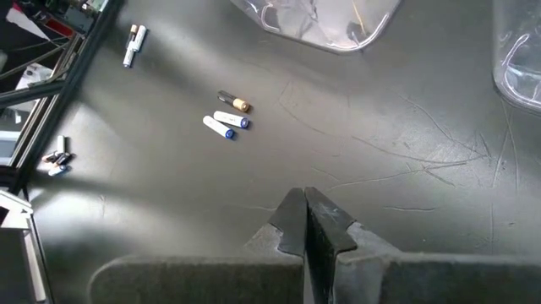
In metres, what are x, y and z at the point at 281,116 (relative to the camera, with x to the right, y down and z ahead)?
(0.009, -0.037, 0.264)

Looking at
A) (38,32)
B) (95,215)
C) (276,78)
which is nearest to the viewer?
(276,78)

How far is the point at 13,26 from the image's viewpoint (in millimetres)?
743

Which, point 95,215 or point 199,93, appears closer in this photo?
point 199,93

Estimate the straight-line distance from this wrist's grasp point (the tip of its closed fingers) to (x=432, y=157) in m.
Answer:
0.128

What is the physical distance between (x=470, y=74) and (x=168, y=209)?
312mm

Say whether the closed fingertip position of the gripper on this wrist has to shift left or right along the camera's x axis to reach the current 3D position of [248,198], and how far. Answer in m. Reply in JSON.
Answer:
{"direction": "left", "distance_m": 0.034}

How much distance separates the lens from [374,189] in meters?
0.203

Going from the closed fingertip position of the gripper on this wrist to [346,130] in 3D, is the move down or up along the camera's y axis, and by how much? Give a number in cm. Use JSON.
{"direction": "up", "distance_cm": 3.9}

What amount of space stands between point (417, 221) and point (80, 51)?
65.8 cm

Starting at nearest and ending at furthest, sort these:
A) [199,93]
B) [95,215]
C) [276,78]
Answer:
[276,78]
[199,93]
[95,215]

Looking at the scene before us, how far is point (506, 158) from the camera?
0.166 meters

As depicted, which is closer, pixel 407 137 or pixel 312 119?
pixel 407 137

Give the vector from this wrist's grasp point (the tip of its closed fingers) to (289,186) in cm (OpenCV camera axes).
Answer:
(0.4, 0.9, 13.2)

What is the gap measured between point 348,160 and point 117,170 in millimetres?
338

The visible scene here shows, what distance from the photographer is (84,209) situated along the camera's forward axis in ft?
1.378

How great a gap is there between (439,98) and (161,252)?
30.7 centimetres

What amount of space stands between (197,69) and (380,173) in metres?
0.265

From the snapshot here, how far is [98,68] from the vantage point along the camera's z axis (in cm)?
52.4

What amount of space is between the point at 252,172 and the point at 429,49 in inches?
7.09

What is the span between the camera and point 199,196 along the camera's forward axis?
29.6 cm

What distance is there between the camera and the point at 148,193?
1.130ft

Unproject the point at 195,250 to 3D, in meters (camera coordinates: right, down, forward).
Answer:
(-0.079, 0.098, 0.280)

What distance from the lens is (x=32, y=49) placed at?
0.780 metres

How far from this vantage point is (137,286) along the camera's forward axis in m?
0.035

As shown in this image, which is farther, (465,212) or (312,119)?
(312,119)

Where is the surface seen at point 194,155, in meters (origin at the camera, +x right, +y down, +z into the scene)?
(-0.090, 0.000, 0.315)
